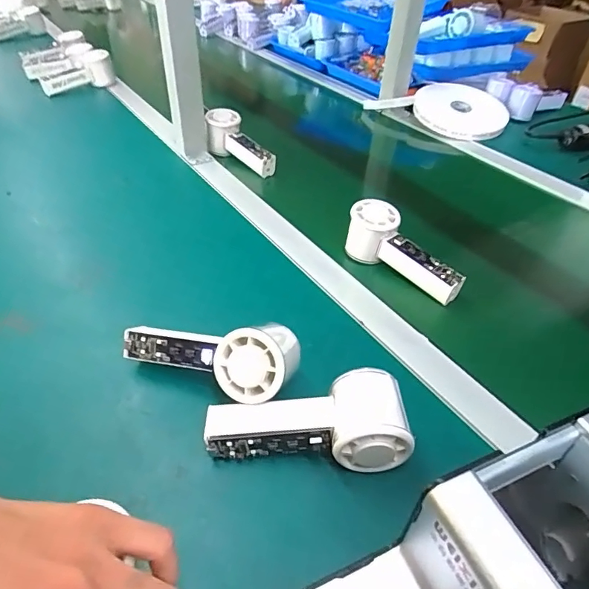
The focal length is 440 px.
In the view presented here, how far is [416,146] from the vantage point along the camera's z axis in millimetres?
901

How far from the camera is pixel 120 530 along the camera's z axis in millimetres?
223

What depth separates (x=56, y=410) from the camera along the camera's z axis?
103.0cm

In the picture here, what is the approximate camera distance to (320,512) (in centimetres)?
31.8

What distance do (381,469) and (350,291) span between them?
209mm

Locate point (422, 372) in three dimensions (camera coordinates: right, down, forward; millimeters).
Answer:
(118, 72, 406)

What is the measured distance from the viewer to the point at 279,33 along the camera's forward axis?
4.142 feet

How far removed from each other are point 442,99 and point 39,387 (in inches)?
43.39

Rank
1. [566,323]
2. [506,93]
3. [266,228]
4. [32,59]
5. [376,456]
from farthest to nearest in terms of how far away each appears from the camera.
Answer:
[32,59] > [506,93] > [266,228] > [566,323] > [376,456]

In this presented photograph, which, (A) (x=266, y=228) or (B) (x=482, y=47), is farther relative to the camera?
(B) (x=482, y=47)

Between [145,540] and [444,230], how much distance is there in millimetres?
533

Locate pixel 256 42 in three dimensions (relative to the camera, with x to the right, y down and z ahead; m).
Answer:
(-0.110, -0.725, 1.270)

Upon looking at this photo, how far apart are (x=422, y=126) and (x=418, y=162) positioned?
3.90 inches

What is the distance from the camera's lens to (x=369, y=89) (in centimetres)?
100.2

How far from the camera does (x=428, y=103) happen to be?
905mm

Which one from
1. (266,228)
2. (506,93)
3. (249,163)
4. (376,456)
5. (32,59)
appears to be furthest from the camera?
(32,59)

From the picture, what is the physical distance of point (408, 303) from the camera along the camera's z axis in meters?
0.50

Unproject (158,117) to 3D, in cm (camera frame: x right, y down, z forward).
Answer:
(-26.1, -34.0, 84.9)

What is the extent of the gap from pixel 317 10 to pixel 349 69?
17.4 cm

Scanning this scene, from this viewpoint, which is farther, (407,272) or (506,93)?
(506,93)

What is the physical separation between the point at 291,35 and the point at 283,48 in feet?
0.14

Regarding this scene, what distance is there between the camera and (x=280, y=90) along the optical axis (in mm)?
1258

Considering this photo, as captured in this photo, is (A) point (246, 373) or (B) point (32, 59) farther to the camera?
(B) point (32, 59)
